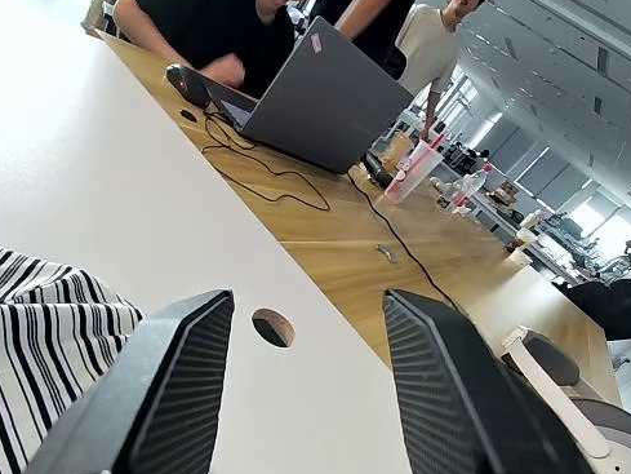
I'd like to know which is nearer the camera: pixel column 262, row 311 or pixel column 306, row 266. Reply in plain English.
Pretty sure it's pixel column 262, row 311.
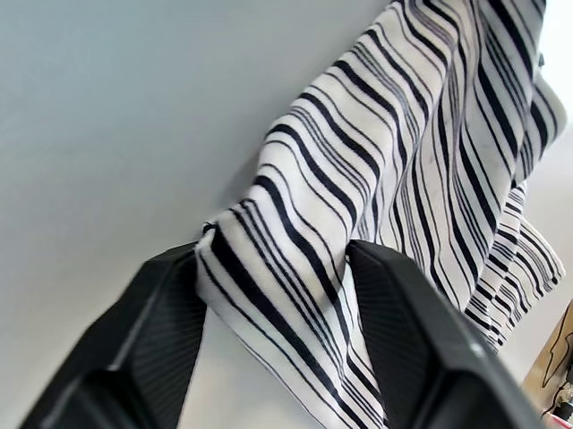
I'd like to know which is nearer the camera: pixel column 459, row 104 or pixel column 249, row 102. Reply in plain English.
Pretty sure it's pixel column 249, row 102.
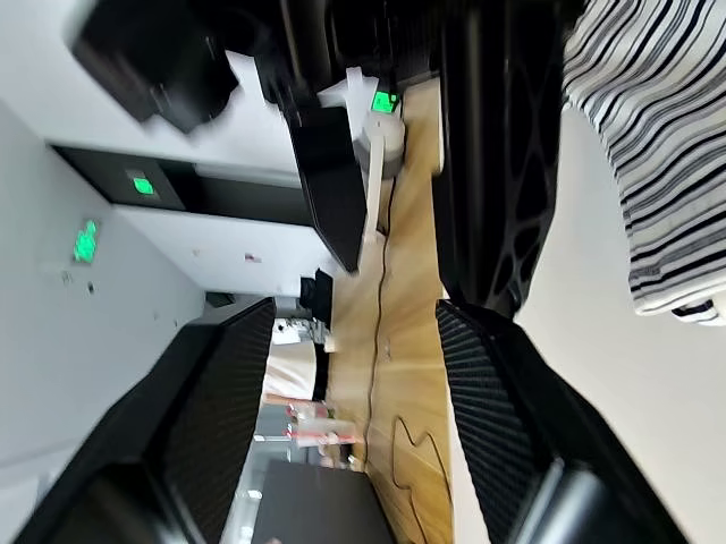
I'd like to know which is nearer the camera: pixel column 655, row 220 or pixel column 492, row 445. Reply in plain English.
Pretty sure it's pixel column 492, row 445.
